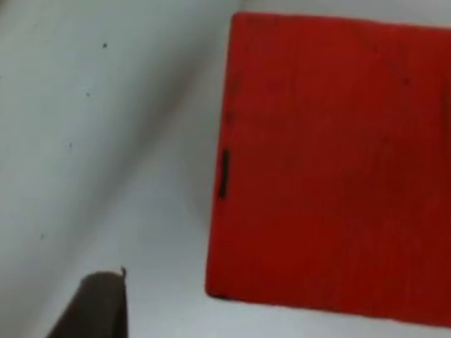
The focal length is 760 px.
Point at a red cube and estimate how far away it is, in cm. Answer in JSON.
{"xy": [368, 172], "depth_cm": 12.5}
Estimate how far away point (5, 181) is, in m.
0.183
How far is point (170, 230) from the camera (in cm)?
17.9
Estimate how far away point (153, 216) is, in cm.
17.9
